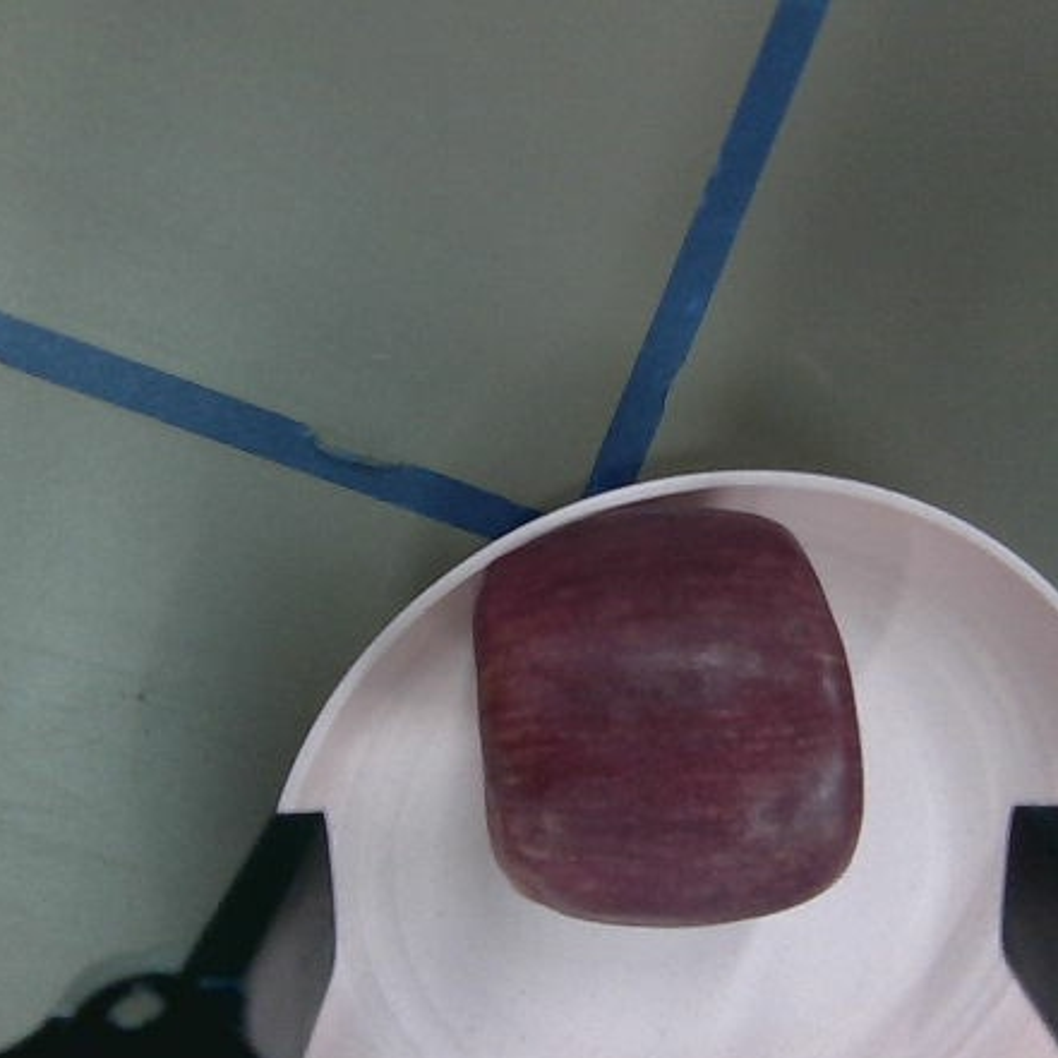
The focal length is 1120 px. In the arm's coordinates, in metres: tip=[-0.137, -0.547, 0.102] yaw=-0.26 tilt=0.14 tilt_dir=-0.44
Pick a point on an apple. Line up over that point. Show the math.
Apple: at (663, 716)
Where the gripper would land: (646, 800)
Offset right in the image ≈ 0.003 m
Offset up in the image ≈ 0.013 m
Image right, in the arm's axes = (cos(yaw), sin(yaw)) = (cos(-0.26), sin(-0.26)) = (0.966, -0.257)
Image up, in the arm's axes = (-sin(yaw), cos(yaw)) = (0.257, 0.966)
Move = offset right × image right + offset up × image up = 0.003 × (0.966, -0.257) + 0.013 × (0.257, 0.966) = (0.006, 0.012) m
New position = tip + move = (-0.137, -0.547) + (0.006, 0.012) = (-0.131, -0.535) m
Length of the move = √(0.006² + 0.012²) = 0.013 m
Lined up before the move (within 0.02 m)? 0.013 < 0.02, so yes
